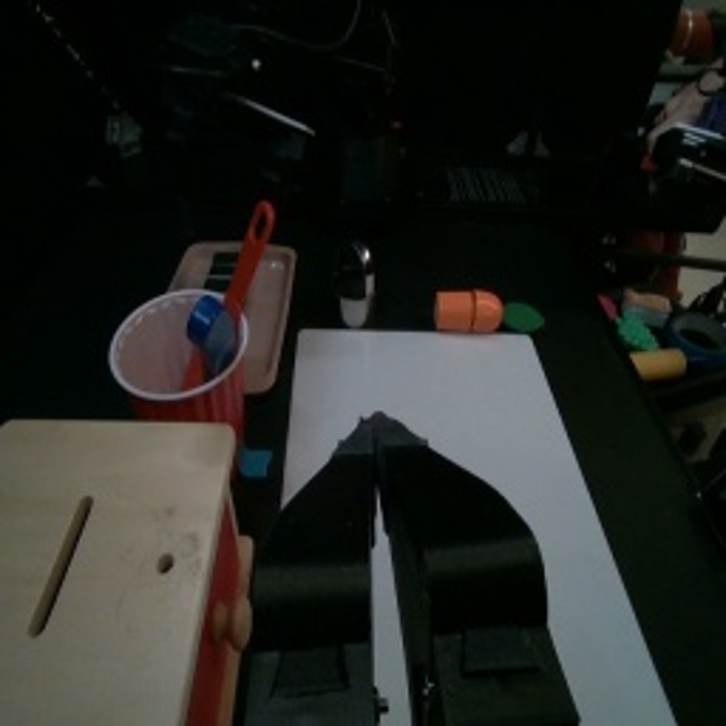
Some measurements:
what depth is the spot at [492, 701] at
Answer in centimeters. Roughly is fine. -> ~7 centimeters
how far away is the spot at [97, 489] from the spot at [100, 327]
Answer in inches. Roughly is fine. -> ~13 inches
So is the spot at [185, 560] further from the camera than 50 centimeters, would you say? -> no
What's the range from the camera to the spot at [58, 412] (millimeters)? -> ~436 millimeters
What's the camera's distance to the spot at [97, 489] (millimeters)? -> ~254 millimeters
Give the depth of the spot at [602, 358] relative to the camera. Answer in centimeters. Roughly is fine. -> ~49 centimeters
